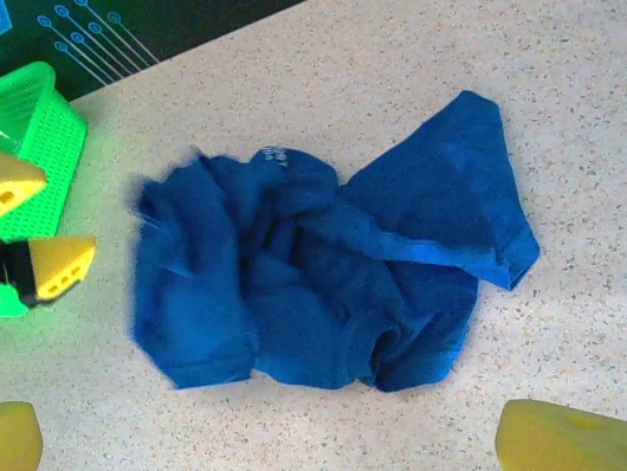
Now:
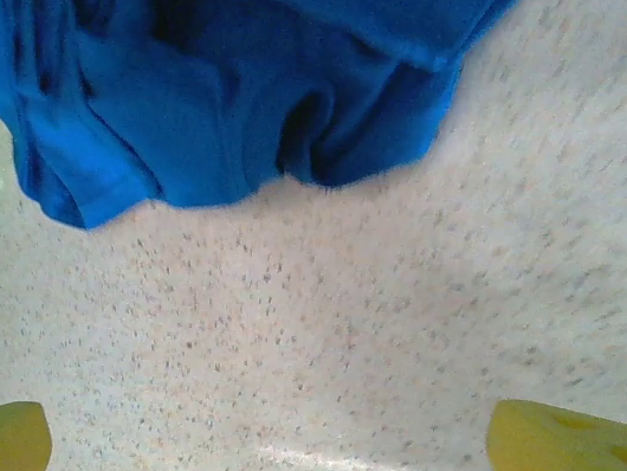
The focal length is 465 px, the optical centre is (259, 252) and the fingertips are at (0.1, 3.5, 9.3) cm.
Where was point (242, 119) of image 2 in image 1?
[352, 332]
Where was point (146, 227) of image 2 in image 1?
[235, 390]
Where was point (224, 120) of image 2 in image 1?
[342, 329]
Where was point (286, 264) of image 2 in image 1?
[340, 436]
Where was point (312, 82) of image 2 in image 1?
[392, 322]
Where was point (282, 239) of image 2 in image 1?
[339, 417]
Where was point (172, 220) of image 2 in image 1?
[257, 389]
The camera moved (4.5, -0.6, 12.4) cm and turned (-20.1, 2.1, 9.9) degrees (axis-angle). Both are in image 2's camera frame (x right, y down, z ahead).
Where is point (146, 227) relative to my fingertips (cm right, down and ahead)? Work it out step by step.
Match in image 1: (235, 390)
Lens distortion: small
Corrected for the turn = (235, 390) rotated by (20.1, -2.1, -9.9) degrees = (228, 227)
Parallax in x = 228 - 146 = 82 px
Pixels from centre = 228 - 259 = -31 px
Depth = (focal length * move right - pixels from centre * move ahead) / parallax = (465 * 4.5 - (-31) * 12.4) / 82 = (2092.5 - (-384.4)) / 82 = 2476.9 / 82 = 30.2 cm
Right of the camera = (x - centre x) * depth / focal length = (146 - 259) * 30.2 / 465 = -7.3 cm
Down from the camera = (y - centre y) * depth / focal length = (227 - 252) * 30.2 / 465 = -1.6 cm
Offset = (right, down, depth) - fingertips = (-7.3, -1.6, 30.2) - (0.1, 3.5, 9.3) = (-7.4, -5.1, 20.9) cm
Between the fingers? no
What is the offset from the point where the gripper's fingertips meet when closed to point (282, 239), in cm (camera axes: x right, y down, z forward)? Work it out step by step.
Match in image 1: (339, 417)
Lens distortion: small
Corrected for the turn = (339, 417) rotated by (20.1, -2.1, -9.9) degrees = (330, 234)
Parallax in x = 330 - 282 = 48 px
Pixels from centre = 330 - 259 = 71 px
Depth = (focal length * move right - pixels from centre * move ahead) / parallax = (465 * 4.5 - 71 * 12.4) / 48 = (2092.5 - 880.4) / 48 = 1212.1 / 48 = 25.3 cm
Right of the camera = (x - centre x) * depth / focal length = (282 - 259) * 25.3 / 465 = 1.3 cm
Down from the camera = (y - centre y) * depth / focal length = (239 - 252) * 25.3 / 465 = -0.7 cm
Offset = (right, down, depth) - fingertips = (1.3, -0.7, 25.3) - (0.1, 3.5, 9.3) = (1.2, -4.2, 16.0) cm
Between the fingers? no
